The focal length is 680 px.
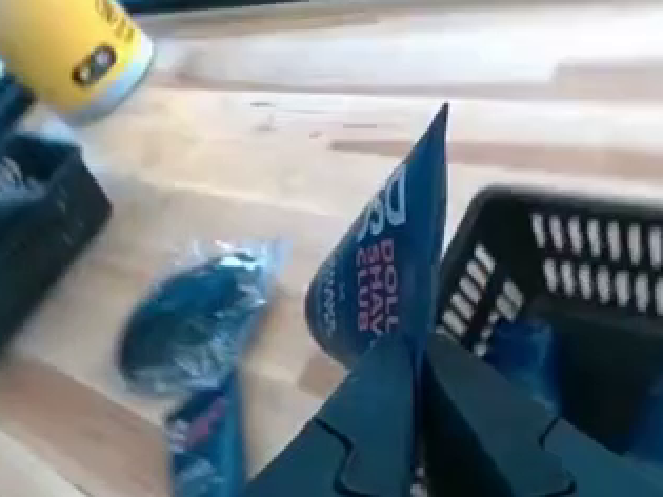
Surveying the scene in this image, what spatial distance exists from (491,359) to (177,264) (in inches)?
8.85

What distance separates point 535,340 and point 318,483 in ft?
0.61

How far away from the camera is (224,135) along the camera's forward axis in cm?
46.7

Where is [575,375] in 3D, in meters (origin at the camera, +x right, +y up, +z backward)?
(0.086, -0.045, -0.237)

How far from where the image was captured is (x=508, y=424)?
0.239 ft

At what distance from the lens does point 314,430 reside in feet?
0.24

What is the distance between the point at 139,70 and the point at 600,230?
1.500 feet

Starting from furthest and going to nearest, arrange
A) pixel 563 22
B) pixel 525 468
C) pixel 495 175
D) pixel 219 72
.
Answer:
pixel 219 72 > pixel 563 22 > pixel 495 175 > pixel 525 468

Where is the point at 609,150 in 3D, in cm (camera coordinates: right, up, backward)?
(12.5, 4.4, -30.1)

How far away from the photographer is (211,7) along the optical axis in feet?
1.98

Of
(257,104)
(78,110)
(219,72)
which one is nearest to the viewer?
(257,104)

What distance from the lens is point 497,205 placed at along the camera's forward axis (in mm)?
244

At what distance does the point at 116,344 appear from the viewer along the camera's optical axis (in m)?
0.39

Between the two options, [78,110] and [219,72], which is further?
[78,110]

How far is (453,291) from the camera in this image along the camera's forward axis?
23.8 centimetres

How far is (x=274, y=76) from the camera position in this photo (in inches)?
18.89

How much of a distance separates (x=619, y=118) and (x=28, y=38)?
0.43 meters

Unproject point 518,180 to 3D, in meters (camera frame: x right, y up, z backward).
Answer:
(0.088, 0.032, -0.316)

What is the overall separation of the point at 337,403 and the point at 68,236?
415 mm

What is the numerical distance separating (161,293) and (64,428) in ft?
0.29

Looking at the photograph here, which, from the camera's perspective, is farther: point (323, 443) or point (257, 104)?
point (257, 104)

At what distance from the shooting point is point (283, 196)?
0.40 meters

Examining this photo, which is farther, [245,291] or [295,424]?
[245,291]
